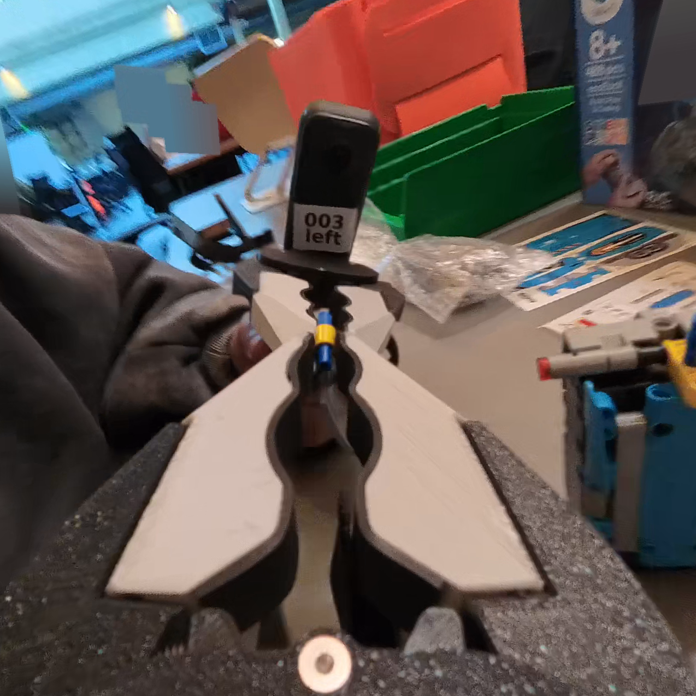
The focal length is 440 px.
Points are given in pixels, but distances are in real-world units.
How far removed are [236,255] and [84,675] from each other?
0.781 meters

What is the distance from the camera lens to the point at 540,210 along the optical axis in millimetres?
563

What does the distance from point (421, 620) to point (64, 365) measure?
1.191ft

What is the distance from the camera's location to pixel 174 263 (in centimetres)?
92.1

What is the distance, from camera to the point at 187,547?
0.066 metres

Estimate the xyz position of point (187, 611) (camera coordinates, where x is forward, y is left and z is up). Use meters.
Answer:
(0.058, 0.023, -0.037)

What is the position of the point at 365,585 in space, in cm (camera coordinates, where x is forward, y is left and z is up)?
(7.4, -0.3, -4.1)

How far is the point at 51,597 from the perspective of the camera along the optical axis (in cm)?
5.8

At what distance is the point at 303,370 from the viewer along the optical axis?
12.0 cm

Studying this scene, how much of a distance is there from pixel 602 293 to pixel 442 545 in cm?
36.8

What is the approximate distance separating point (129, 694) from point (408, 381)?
8.1 cm

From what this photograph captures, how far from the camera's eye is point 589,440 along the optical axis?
14.4cm

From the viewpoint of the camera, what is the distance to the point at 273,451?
86 millimetres

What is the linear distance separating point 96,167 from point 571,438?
5765mm

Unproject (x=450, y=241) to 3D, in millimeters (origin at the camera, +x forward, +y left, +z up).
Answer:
(439, -98, 101)

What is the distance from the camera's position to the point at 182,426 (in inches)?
3.61

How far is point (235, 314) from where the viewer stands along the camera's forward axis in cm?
34.9
